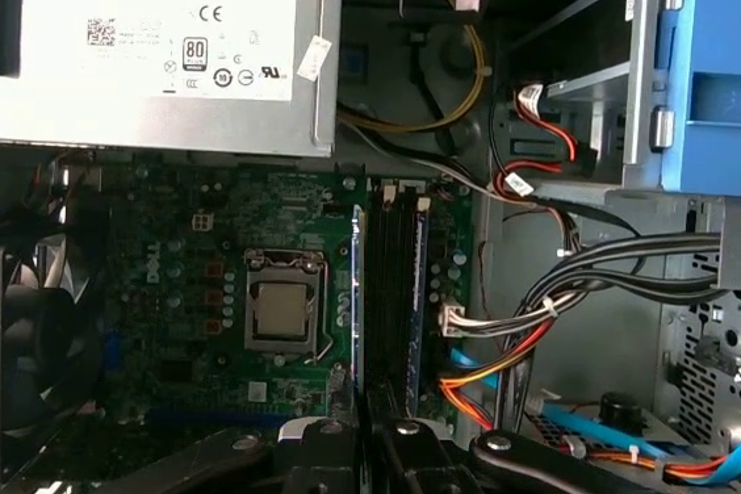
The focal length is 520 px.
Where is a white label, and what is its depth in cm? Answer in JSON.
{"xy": [318, 50], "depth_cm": 18.6}
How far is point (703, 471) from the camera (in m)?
0.261
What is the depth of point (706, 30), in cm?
17.5
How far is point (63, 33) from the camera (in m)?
0.186
